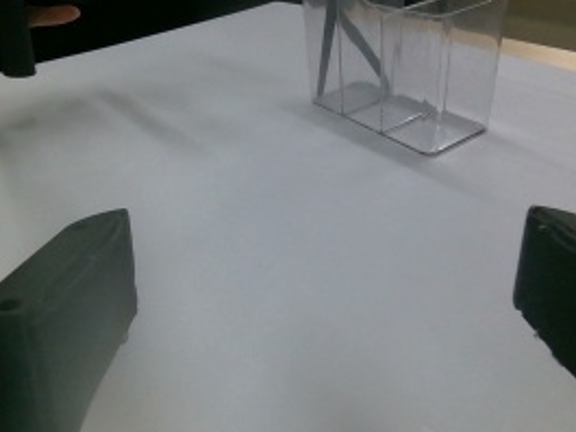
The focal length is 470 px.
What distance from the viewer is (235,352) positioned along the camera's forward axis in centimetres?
18.8

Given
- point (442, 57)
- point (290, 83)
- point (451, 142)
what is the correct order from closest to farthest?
point (442, 57)
point (451, 142)
point (290, 83)

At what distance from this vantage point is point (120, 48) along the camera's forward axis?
572 millimetres

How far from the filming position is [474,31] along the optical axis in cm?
25.7

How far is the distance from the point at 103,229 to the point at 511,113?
1.017ft

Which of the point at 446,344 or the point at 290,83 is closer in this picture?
the point at 446,344

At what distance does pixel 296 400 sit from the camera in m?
0.17

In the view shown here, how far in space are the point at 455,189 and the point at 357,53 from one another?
11.0 centimetres

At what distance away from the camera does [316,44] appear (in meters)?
0.34

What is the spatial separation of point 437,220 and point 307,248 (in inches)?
2.67

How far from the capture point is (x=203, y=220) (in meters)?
0.26

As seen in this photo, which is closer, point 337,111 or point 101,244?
point 101,244

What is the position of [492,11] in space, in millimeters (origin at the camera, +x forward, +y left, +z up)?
(256, -112, 112)

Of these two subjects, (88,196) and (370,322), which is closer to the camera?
(370,322)

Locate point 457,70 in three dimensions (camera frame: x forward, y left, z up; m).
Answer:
(0.265, -0.096, 0.082)

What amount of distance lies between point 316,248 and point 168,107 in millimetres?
233

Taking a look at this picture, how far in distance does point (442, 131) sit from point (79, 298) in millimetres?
252

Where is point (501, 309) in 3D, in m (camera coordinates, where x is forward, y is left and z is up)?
(0.190, -0.085, -0.037)

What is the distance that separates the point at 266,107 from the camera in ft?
1.24

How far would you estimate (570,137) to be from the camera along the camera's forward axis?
288 mm

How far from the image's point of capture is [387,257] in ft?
0.73

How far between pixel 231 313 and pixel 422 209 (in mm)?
114

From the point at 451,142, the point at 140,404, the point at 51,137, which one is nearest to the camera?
the point at 140,404
